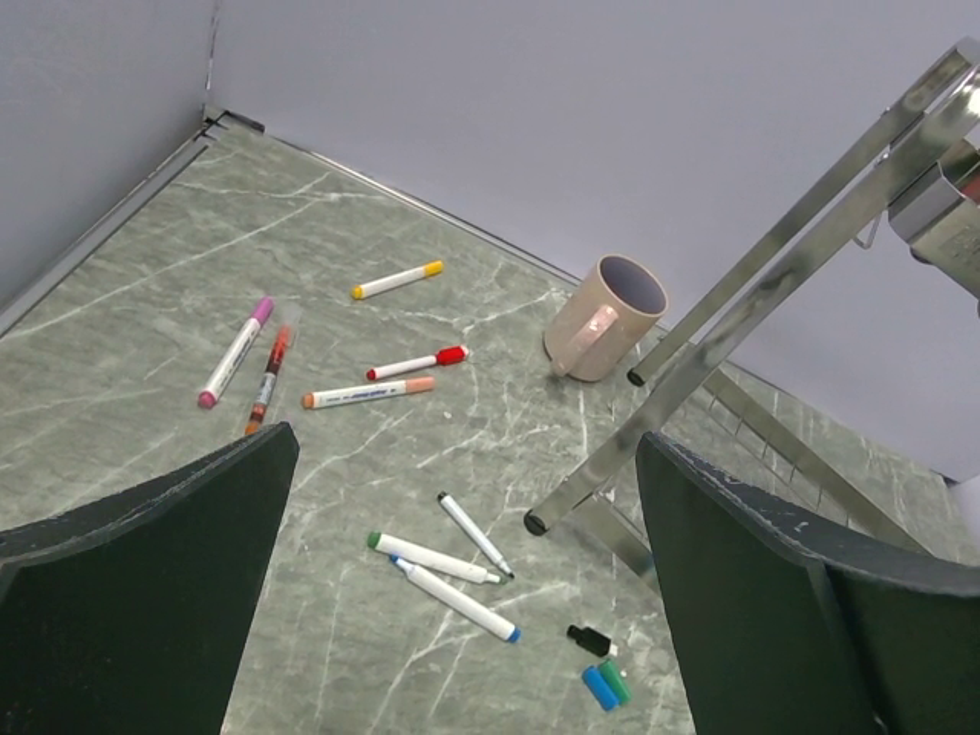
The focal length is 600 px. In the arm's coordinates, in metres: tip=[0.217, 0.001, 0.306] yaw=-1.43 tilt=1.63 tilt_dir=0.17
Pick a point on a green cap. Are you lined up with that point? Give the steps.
Green cap: pixel (610, 672)
Where the gripper would land, going straight down: (250, 713)
Error right in the picture ≈ 0.248 m
Error up in the picture ≈ 0.054 m
Picture right, in the arm's axes = (cos(yaw), sin(yaw)) = (cos(-1.43), sin(-1.43)) = (0.140, -0.990)
Picture up, in the arm's axes = (-sin(yaw), cos(yaw)) = (0.990, 0.140)
Move = error right × picture right + error up × picture up = 0.248 × (0.140, -0.990) + 0.054 × (0.990, 0.140) = (0.088, -0.238) m
New position = tip + move = (0.217, 0.001) + (0.088, -0.238) = (0.305, -0.237) m
Length of the move = √(0.088² + (-0.238)²) = 0.254 m
Lined up (within 0.02 m)? 0.254 ≥ 0.02, so no
